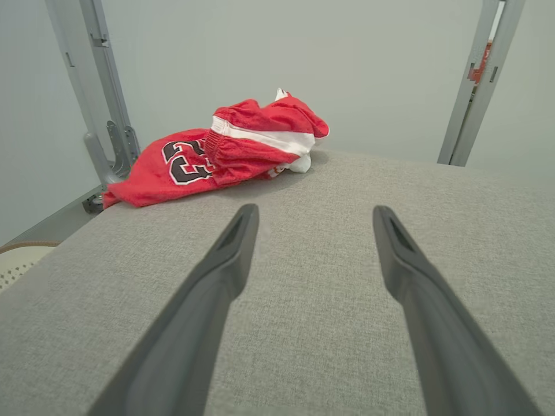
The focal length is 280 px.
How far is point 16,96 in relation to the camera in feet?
2.232

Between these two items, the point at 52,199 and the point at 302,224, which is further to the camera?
the point at 52,199

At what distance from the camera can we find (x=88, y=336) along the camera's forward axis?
22.1 cm

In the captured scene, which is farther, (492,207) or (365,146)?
(365,146)

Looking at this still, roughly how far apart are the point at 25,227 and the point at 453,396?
97.7 centimetres

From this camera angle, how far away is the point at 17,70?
66.9 cm

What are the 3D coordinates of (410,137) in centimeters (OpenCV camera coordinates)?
(35.7, -18.9, 71.2)

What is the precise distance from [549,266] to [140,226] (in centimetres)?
41.5

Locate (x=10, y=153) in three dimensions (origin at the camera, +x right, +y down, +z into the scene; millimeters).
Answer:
(-627, -127, 695)

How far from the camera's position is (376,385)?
18.0 centimetres

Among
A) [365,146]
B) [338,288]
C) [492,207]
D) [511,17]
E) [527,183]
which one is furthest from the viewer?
[365,146]

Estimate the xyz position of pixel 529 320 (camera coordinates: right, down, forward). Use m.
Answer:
(0.197, 0.089, 0.199)

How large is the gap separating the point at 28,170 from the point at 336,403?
2.926ft

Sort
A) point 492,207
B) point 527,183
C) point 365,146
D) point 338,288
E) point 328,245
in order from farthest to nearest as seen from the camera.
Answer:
point 365,146, point 527,183, point 492,207, point 328,245, point 338,288

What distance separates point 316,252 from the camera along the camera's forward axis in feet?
0.882

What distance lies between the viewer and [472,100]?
629mm

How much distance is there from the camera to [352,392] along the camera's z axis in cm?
17.9

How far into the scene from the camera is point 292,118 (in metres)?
0.354

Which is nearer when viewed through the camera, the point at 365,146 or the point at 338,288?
the point at 338,288

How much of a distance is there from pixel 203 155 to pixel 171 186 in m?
0.067

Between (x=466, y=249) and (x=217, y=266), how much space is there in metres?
0.274

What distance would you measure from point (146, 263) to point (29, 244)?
0.546m

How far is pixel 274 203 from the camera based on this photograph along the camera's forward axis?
34.0cm
